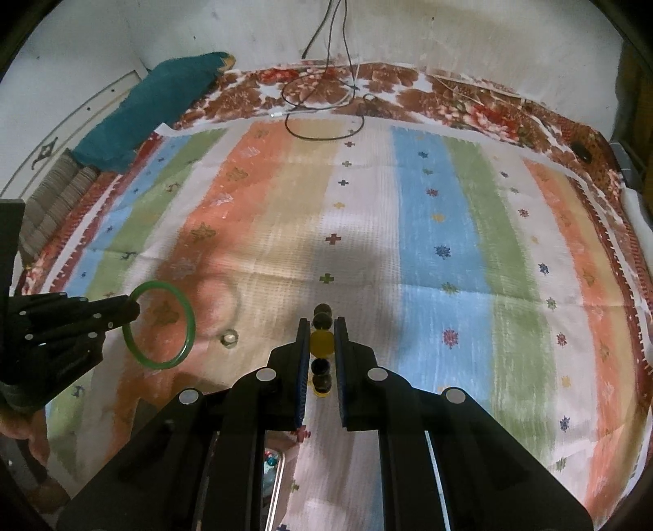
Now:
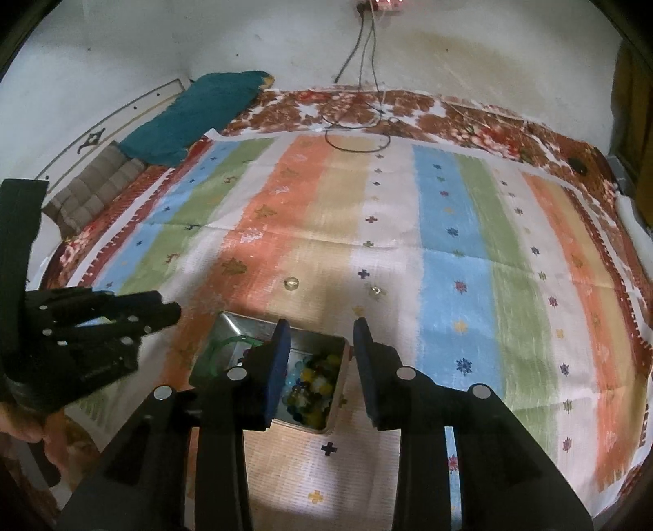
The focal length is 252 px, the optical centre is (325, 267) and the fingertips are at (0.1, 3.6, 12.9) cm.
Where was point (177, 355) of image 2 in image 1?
[121, 422]
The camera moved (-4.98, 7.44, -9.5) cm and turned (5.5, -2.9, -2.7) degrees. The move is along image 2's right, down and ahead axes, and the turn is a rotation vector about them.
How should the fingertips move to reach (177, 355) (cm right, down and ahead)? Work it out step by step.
Match in image 1: (121, 422)
Lens distortion: too large to triangulate
Estimated depth ~ 26.8 cm
Right of the camera ~ -19.0 cm
Down from the camera ~ 11.4 cm
From the fingertips = (right, down, depth) - fingertips = (-19.0, 11.4, 26.8) - (0.1, 3.6, 12.9) = (-19.1, 7.8, 13.9) cm
Would the fingertips close on that exact spot? no
